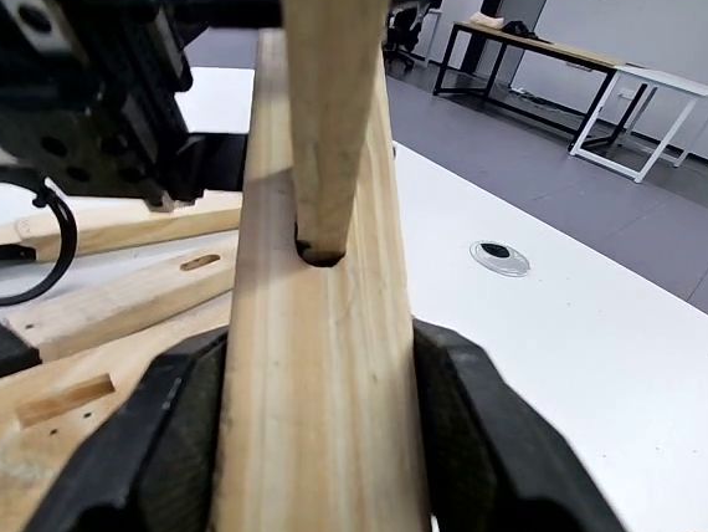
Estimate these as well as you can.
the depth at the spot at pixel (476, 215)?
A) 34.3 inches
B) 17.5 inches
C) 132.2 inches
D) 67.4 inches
B)
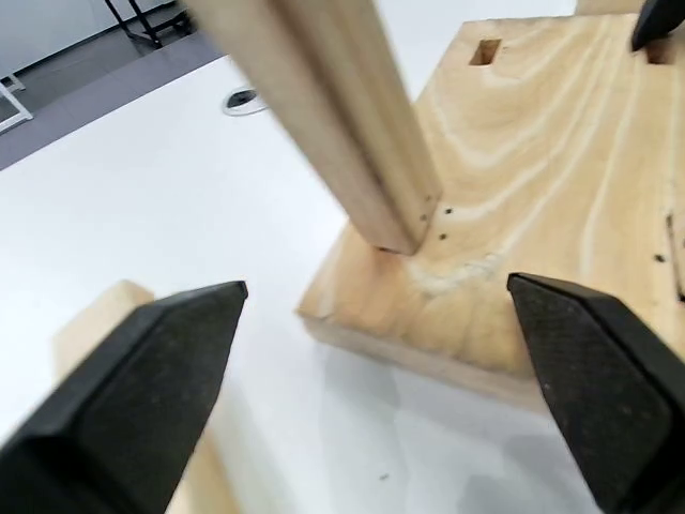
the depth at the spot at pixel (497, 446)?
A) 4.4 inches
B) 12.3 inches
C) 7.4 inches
A)
